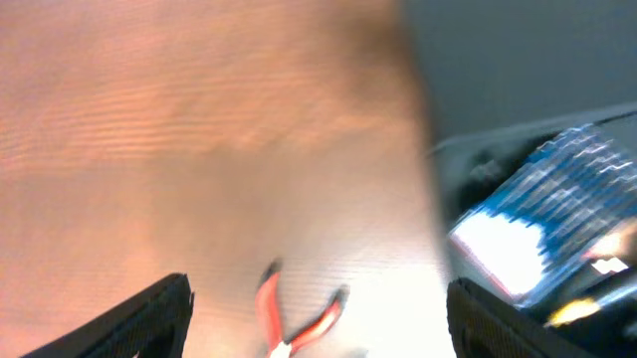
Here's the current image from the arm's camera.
Assess if pixel (550, 219) is at a larger distance from the camera than pixel (119, 73). True or false?
False.
Please report the distance between the lens and pixel (236, 114). In millimeters, please. Leave out the unit.
339
Pixel (109, 188) farther than pixel (144, 329) by (millimeters)? Leave out the unit.
306
